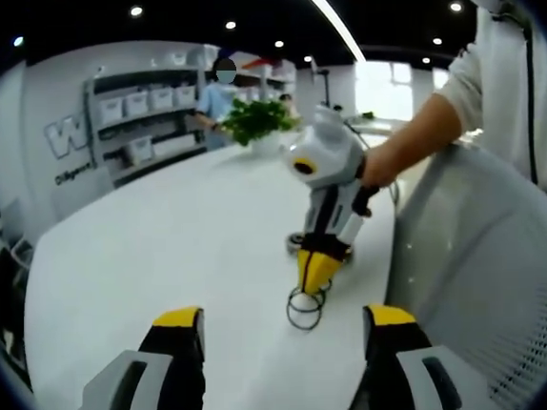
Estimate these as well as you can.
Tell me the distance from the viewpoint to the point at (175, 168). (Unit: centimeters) 104.8 cm
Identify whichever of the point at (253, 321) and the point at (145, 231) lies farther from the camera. the point at (145, 231)
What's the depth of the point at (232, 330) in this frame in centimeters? 19.1 cm
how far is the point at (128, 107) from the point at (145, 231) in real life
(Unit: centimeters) 205.4 cm
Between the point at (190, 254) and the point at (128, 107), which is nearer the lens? the point at (190, 254)
